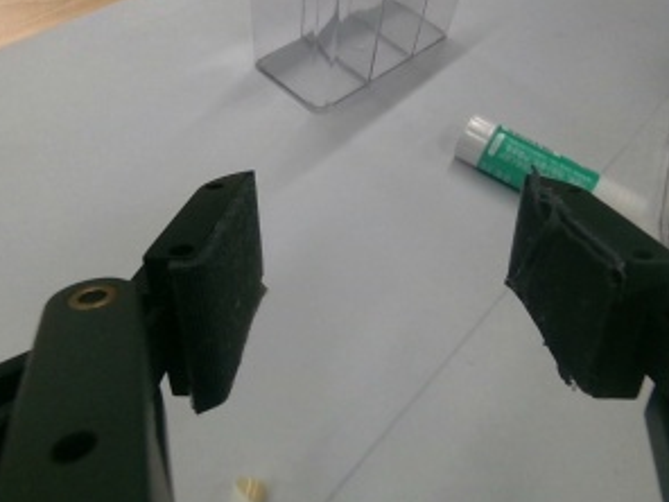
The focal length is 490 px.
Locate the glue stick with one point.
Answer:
(536, 166)

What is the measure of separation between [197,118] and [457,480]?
217mm

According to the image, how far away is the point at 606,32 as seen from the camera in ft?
1.177

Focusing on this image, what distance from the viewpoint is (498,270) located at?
0.232 meters

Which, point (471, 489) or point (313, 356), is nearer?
point (471, 489)

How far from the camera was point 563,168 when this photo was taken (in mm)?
238

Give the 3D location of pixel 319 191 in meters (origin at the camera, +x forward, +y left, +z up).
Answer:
(0.249, 0.007, 0.030)

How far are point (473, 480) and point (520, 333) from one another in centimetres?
6.8

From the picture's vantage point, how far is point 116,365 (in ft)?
0.212

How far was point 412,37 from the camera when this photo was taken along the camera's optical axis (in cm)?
30.0

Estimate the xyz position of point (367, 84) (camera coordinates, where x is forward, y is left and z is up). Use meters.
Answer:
(0.298, -0.020, 0.100)

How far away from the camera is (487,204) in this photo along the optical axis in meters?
0.254

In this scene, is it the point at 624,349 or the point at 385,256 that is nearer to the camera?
the point at 624,349

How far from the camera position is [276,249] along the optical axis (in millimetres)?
227

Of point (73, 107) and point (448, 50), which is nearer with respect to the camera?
point (73, 107)

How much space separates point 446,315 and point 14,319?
6.99 inches

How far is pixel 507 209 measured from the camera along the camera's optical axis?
25.3cm

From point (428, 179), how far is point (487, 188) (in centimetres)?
3.2
